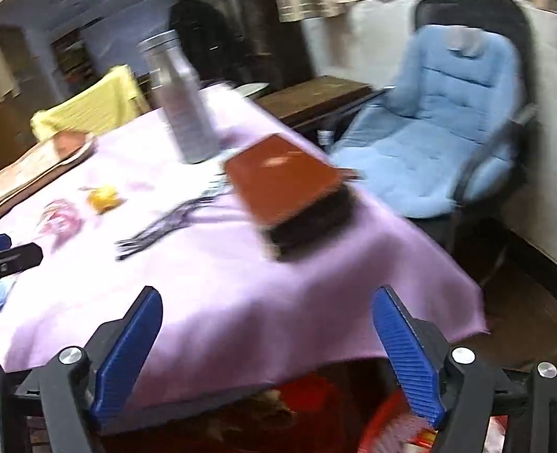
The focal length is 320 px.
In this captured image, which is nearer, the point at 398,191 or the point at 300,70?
the point at 398,191

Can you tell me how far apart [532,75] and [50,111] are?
1.910m

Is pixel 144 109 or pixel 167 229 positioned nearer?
pixel 167 229

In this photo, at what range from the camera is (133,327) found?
3.49 inches

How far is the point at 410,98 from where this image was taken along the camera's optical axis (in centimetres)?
91.9

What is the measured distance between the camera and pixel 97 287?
0.953ft

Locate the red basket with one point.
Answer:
[378,452]

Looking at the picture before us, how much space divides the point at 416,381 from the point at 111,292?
28.4cm

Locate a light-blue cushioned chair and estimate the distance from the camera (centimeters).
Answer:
(441, 132), 84.8 centimeters

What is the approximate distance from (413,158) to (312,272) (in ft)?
2.363

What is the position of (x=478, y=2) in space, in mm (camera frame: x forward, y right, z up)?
(585, 548, 585)

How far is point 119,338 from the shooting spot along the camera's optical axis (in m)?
0.080

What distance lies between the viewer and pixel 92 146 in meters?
0.838

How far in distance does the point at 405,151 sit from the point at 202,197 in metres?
0.697

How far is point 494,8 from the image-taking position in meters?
0.545

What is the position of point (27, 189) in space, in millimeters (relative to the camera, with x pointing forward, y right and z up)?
(730, -734, 94)

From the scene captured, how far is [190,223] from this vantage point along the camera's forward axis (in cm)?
33.4

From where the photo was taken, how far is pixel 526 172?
76.2 centimetres

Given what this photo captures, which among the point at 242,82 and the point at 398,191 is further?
the point at 242,82
